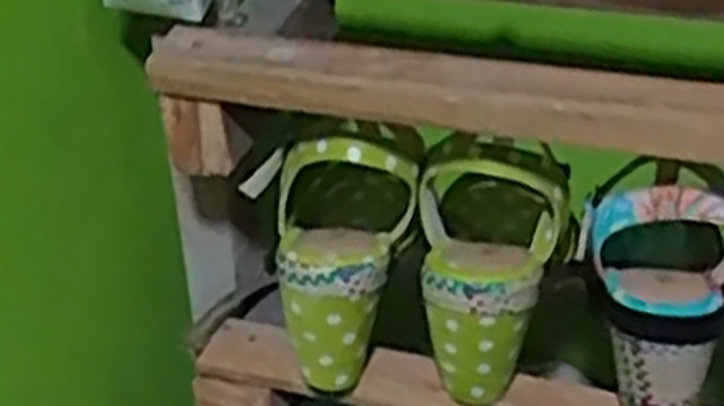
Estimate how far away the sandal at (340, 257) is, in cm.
63.7
